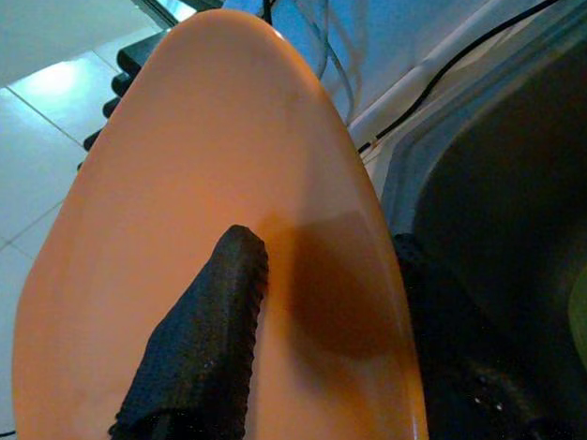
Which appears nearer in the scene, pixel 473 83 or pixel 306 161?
pixel 306 161

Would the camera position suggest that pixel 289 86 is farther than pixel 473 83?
No

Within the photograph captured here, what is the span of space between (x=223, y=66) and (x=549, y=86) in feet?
0.921

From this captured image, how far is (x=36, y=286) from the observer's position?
0.665ft

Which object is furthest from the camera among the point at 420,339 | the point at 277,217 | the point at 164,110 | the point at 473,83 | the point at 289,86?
the point at 473,83

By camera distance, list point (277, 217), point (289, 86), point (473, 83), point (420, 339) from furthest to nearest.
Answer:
point (473, 83), point (277, 217), point (289, 86), point (420, 339)

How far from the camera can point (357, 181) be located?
0.251 feet

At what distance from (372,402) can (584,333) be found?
304 millimetres

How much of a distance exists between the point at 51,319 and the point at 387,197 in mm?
262

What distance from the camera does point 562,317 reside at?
0.303 metres

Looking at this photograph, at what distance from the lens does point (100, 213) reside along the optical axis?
17.8 centimetres

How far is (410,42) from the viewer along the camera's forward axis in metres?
0.390

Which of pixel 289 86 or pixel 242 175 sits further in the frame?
pixel 242 175

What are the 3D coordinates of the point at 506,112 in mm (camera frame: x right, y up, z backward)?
(172, 87, -299)

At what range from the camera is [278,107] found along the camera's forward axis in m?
0.097

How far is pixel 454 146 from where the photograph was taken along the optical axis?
313 millimetres

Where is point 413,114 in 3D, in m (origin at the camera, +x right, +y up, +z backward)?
(0.134, 0.118, -0.416)

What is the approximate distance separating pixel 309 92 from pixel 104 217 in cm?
13.5

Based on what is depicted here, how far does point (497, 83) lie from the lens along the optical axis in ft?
1.007

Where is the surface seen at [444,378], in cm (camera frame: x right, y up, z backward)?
(2.6, -2.7, -6.3)

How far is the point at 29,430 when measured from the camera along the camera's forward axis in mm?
179

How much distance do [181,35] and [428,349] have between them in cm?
11.9

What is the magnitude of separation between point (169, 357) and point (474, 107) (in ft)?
1.083
